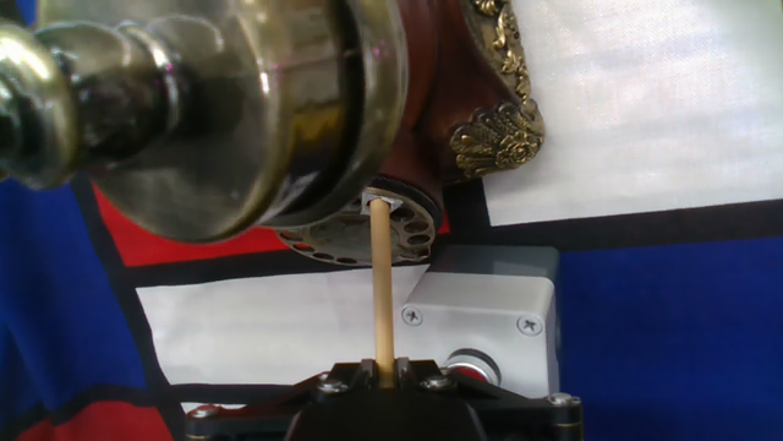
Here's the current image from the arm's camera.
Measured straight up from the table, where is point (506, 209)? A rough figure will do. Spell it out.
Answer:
Zero millimetres.
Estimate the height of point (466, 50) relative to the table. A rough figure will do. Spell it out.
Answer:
Fifty-three millimetres.
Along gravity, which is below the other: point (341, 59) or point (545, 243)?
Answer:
Point (545, 243).
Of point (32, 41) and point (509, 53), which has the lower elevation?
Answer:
Point (509, 53).
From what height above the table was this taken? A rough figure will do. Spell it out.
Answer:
Three hundred sixteen millimetres.
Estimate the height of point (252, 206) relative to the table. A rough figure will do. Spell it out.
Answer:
Two hundred fifty-four millimetres.
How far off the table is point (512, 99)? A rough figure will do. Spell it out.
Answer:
Thirty-seven millimetres.
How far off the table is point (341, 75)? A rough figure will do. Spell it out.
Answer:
Two hundred forty-two millimetres.
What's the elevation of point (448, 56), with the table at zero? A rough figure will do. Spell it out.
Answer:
Fifty-eight millimetres.
